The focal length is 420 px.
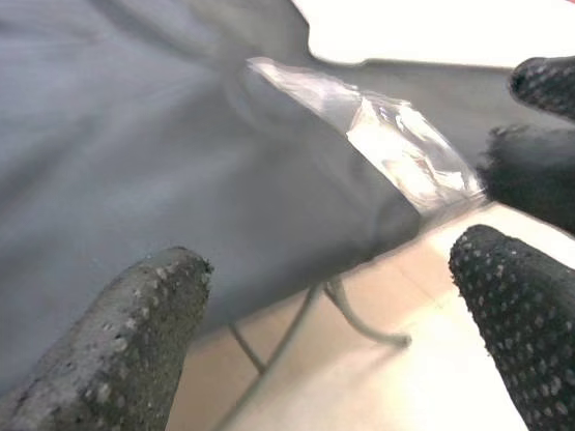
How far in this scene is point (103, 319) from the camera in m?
0.067

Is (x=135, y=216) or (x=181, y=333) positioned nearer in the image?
(x=181, y=333)

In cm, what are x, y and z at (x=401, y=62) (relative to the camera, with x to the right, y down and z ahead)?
(8.9, -12.0, 32.8)

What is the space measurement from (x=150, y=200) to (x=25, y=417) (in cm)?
16.3

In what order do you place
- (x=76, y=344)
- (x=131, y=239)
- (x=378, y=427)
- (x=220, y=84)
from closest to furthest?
(x=76, y=344)
(x=131, y=239)
(x=220, y=84)
(x=378, y=427)

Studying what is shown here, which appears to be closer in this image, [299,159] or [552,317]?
[552,317]

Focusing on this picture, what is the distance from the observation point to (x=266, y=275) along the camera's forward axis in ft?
0.634

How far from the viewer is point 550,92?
151 mm

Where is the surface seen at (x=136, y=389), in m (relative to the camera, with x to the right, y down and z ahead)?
(-0.023, 0.027, 0.066)

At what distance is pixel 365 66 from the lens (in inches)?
12.78

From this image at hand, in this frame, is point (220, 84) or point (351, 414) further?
point (351, 414)

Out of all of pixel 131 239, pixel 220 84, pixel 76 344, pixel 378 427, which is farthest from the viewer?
pixel 378 427

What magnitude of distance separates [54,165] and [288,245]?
0.408 ft

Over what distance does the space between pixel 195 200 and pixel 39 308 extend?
0.083 m

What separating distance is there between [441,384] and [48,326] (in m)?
0.867

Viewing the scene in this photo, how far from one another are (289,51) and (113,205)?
194 millimetres

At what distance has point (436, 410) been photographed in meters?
0.813

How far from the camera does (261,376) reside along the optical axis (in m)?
0.776

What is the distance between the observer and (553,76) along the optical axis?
5.91 inches

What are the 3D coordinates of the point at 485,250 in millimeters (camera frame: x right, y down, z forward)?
(44, 8, 91)

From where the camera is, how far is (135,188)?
21.6cm

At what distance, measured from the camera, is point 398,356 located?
0.893 m

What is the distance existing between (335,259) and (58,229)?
127 mm
